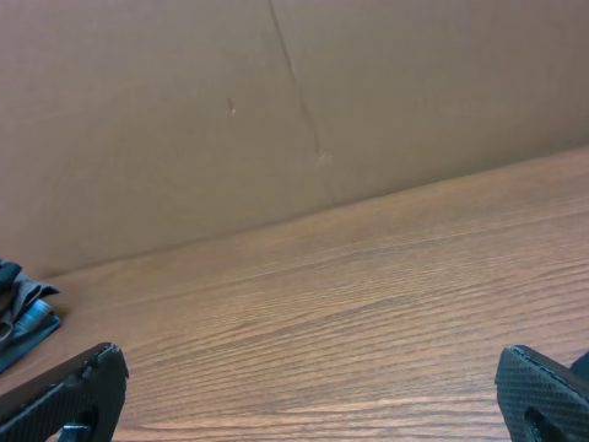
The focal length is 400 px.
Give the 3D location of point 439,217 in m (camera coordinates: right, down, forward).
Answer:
(0.189, -0.004, 0.509)

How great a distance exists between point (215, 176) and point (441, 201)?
351 mm

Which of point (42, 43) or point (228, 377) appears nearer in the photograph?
point (228, 377)

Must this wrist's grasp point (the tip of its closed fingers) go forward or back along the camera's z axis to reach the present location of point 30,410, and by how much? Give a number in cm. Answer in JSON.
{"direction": "back", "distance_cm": 2.9}

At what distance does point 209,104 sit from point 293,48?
0.490ft

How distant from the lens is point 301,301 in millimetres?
452

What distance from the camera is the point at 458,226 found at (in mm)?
476

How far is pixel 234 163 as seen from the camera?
0.636 metres

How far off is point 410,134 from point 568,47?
22.4 cm

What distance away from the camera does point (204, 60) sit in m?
0.557

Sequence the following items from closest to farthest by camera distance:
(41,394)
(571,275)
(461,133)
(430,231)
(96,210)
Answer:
(41,394) → (571,275) → (430,231) → (461,133) → (96,210)

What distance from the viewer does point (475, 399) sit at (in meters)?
0.273

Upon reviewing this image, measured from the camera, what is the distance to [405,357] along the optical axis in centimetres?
32.8

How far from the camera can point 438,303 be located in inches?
14.56

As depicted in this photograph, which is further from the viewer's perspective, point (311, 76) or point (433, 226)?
point (311, 76)

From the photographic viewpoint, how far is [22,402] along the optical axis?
0.066 m

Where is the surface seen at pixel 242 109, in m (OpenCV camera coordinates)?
(-0.076, -0.163, 0.587)

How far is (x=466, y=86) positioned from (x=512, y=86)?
0.061m

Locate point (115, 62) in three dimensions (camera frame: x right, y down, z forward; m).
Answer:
(-0.254, -0.227, 0.574)

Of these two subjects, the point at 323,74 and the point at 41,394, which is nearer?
the point at 41,394

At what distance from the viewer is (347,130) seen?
584 millimetres

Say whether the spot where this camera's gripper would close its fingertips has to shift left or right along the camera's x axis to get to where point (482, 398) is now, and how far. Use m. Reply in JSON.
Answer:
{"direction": "right", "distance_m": 0.128}

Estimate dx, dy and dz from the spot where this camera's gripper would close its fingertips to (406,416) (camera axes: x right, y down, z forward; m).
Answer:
(0.077, 0.106, 0.186)

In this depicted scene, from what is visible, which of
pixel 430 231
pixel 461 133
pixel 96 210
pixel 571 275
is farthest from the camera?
pixel 96 210

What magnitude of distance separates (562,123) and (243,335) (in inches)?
20.37

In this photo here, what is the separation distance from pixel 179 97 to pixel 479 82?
424mm

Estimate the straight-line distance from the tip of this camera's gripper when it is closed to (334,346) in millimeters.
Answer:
289
